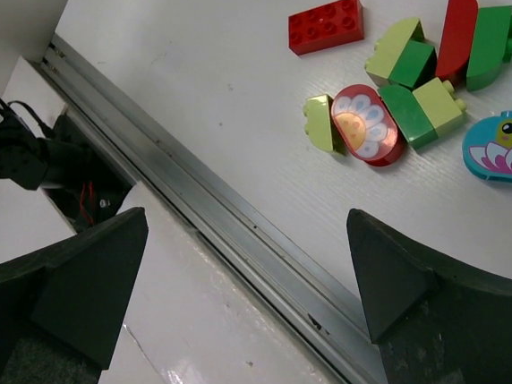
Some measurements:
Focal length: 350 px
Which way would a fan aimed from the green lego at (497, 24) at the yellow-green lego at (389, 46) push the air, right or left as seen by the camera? left
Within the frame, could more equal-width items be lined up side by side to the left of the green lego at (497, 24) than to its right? yes
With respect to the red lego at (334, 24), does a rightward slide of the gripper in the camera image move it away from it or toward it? toward it
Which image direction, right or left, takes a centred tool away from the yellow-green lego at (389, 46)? left
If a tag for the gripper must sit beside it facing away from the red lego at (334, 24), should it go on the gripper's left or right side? left
